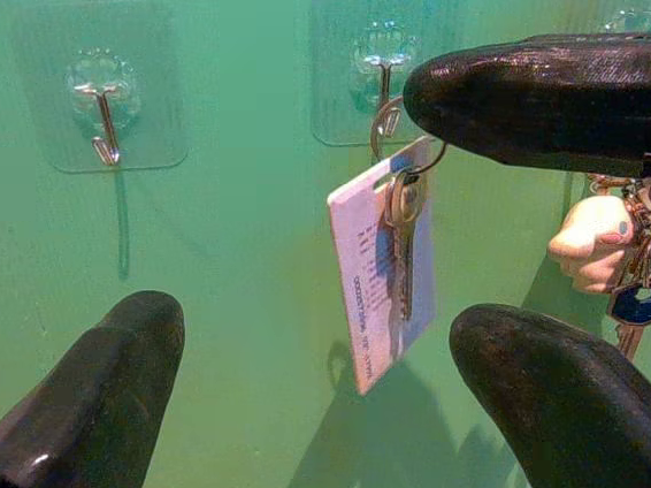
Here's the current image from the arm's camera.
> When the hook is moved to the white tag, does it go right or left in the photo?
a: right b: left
a
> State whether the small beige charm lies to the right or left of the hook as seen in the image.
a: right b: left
a
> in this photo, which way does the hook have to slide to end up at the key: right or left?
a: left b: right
b
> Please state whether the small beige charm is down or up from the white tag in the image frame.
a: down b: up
b
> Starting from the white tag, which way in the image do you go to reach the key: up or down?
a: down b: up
b
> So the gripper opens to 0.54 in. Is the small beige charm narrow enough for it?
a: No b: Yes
a
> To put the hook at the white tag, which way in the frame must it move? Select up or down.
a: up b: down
b
